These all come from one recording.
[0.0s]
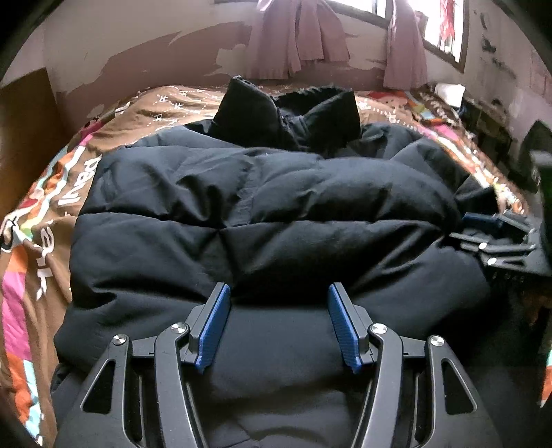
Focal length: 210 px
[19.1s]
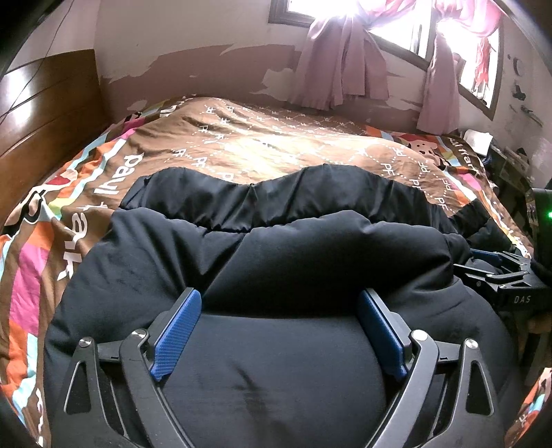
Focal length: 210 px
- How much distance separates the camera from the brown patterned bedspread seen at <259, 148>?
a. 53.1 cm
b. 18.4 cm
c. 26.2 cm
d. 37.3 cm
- d. 37.3 cm
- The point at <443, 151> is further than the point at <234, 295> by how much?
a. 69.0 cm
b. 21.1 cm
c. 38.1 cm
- a. 69.0 cm
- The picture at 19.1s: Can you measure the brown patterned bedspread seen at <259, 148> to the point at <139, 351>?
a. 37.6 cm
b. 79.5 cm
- a. 37.6 cm
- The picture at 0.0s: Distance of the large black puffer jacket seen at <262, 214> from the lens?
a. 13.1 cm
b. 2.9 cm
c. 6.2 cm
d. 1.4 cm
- a. 13.1 cm
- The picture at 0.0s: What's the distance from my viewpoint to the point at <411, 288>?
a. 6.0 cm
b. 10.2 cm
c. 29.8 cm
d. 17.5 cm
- b. 10.2 cm
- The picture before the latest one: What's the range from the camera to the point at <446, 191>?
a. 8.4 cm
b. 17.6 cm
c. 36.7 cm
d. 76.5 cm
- b. 17.6 cm
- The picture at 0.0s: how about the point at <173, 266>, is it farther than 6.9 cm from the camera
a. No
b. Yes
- b. Yes
